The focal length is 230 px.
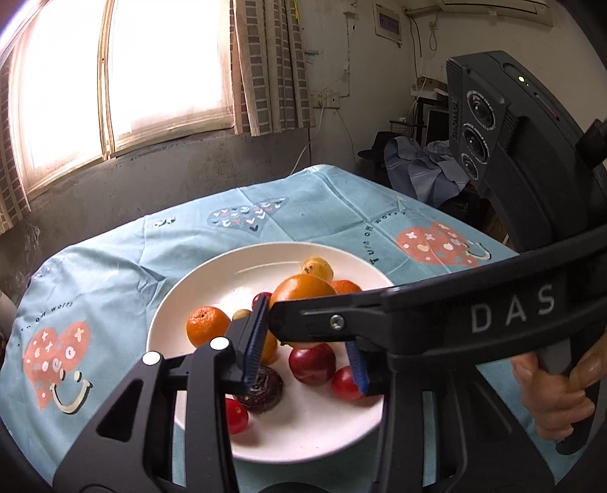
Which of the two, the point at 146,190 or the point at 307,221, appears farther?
the point at 146,190

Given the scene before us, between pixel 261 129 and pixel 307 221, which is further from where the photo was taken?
pixel 261 129

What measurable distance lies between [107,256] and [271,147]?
0.864 meters

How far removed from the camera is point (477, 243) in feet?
1.082

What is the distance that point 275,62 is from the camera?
0.672 meters

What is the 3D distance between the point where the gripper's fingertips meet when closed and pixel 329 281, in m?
0.131

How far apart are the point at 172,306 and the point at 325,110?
1.152 metres

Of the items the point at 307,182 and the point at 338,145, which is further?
the point at 338,145

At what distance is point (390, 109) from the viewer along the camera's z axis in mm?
1235

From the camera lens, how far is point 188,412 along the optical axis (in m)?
0.045

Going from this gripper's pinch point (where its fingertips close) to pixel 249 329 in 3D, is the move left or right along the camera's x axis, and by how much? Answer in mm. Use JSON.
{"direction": "left", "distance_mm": 22}

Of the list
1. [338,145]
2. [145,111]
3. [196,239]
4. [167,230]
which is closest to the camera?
[196,239]

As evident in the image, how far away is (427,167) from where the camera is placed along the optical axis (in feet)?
3.031

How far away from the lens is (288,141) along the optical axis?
1039 millimetres

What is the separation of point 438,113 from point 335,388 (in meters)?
1.574

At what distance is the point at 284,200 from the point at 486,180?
0.400 meters

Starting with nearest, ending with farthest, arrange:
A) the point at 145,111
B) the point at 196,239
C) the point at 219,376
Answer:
the point at 219,376 → the point at 196,239 → the point at 145,111

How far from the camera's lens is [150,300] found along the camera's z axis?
25.0 centimetres

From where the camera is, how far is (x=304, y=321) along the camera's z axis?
0.087 m

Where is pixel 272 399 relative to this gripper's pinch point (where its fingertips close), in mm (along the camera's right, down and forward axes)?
(-23, 87, 17)

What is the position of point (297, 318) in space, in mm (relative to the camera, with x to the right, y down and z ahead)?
(-2, 31, 90)

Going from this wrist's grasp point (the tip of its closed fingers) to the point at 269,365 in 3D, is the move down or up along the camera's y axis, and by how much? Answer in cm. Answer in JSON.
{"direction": "down", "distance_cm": 8.0}

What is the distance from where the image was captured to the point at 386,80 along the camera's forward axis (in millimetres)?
1139

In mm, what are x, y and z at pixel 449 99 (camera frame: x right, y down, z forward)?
(75, -72, 86)

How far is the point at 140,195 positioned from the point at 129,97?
1.380ft

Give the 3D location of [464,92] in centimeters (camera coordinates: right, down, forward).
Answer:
(7.0, -6.5, 6.8)

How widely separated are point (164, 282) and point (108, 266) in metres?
0.159
